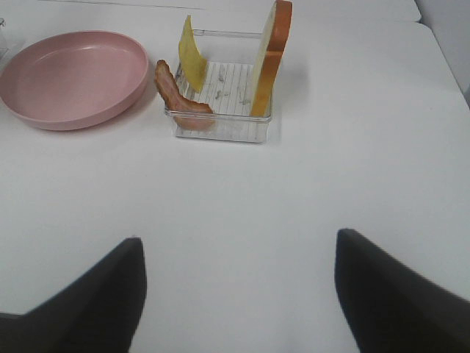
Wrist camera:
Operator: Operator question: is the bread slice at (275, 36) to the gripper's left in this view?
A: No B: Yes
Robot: A: No
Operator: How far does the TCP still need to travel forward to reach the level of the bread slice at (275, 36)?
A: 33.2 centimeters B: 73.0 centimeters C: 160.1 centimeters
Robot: A: 33.2 centimeters
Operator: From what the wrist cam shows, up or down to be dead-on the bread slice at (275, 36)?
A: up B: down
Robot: A: up
